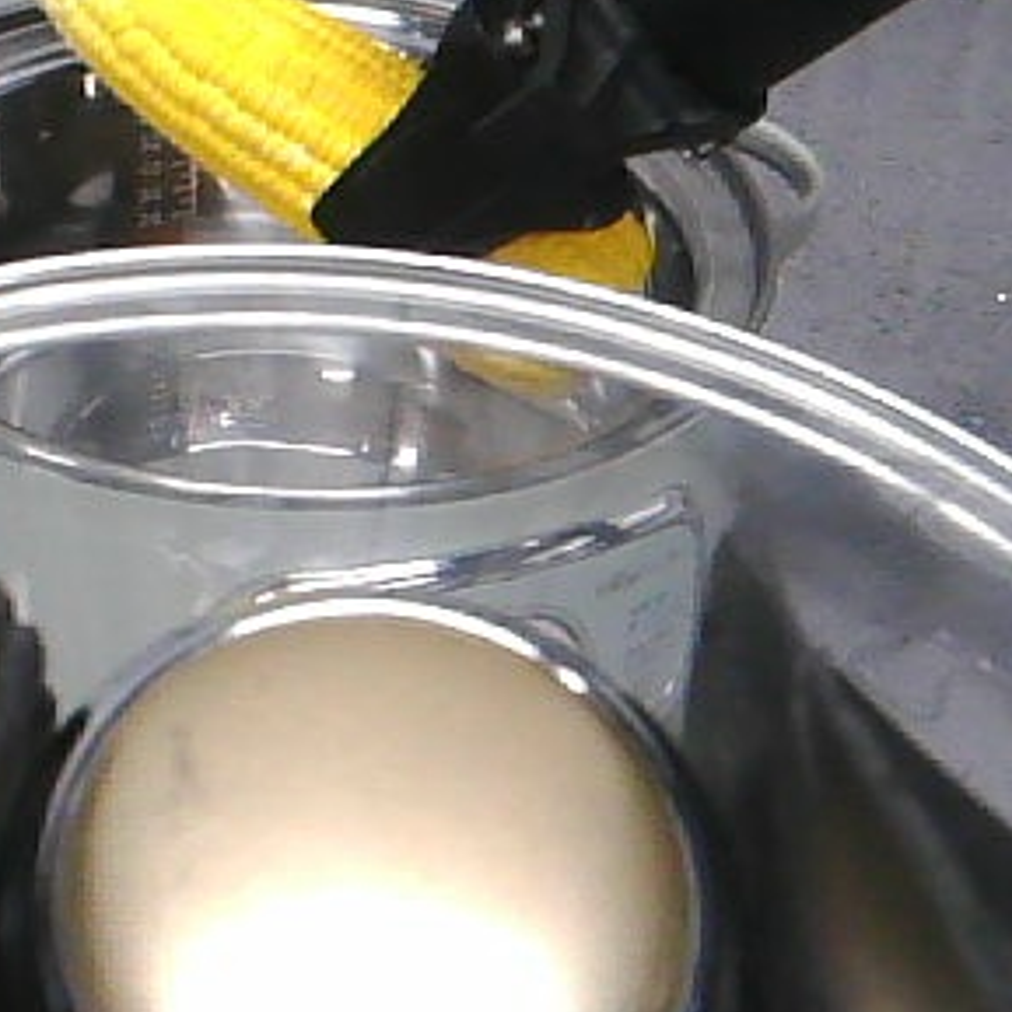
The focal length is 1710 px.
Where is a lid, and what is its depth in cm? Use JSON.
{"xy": [334, 639], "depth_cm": 11.3}
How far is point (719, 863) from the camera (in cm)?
10.1
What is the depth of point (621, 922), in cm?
9.6
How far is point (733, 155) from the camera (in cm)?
44.4
